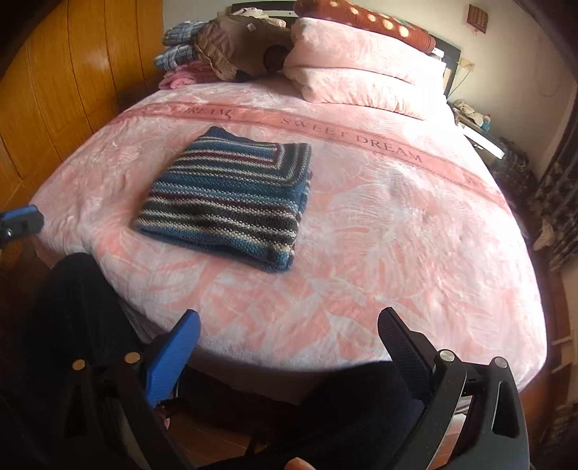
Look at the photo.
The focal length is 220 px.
The depth of point (232, 210) is 29.5 centimeters.
Judging by eye, point (427, 380) is 6.4 centimeters from the camera.
The picture puts point (360, 240) at a depth of 32.6 centimeters.
